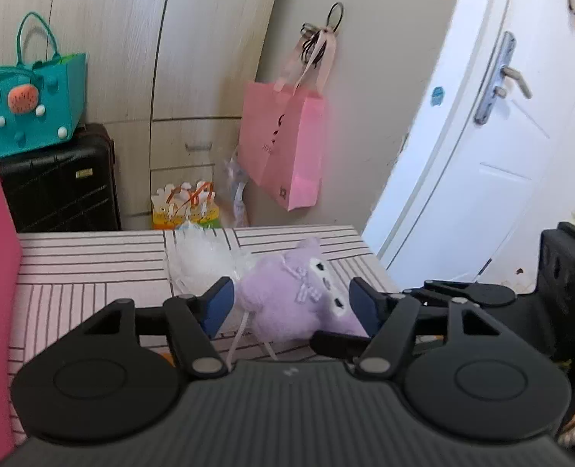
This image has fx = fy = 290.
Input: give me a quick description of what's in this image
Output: A black gripper reaches toward a light purple bundle and a crumpled white item on a wood-look surface, with bags in the background and a white door to the right.
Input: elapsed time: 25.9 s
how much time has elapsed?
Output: 25.9 s have elapsed.
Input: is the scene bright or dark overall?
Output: Bright and well lit
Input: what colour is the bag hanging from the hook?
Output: The hanging bag is pink.
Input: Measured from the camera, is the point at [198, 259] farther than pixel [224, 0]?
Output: No.
